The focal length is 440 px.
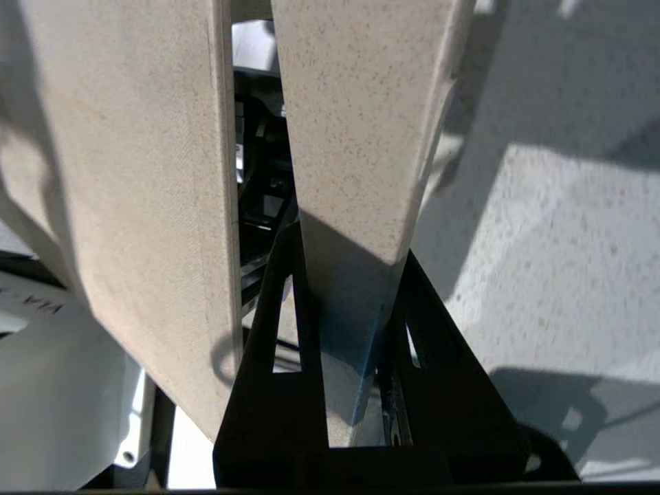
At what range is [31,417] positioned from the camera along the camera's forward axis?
9.94 inches

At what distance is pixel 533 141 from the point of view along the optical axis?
227 millimetres

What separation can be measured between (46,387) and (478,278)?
272 millimetres

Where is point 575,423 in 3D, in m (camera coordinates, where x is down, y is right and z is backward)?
(0.110, 0.152, -0.285)

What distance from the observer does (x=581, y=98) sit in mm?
213

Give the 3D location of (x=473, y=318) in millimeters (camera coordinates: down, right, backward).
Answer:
(44, 89, -283)

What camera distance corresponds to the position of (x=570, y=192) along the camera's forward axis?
0.771ft

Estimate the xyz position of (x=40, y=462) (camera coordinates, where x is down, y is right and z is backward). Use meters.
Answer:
(0.136, -0.183, -0.265)

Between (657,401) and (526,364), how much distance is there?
72 millimetres

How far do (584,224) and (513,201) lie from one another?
38 millimetres

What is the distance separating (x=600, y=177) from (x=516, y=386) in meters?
0.138

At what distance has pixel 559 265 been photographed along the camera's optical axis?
25.5 cm

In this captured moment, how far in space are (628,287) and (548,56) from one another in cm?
13.1

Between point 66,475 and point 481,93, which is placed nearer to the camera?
point 481,93

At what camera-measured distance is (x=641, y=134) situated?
215mm

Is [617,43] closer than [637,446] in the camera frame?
Yes

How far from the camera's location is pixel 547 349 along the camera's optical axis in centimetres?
27.6

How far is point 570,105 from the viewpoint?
21.6 cm

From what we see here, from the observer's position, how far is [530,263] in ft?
0.850

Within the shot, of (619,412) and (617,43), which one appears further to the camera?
(619,412)
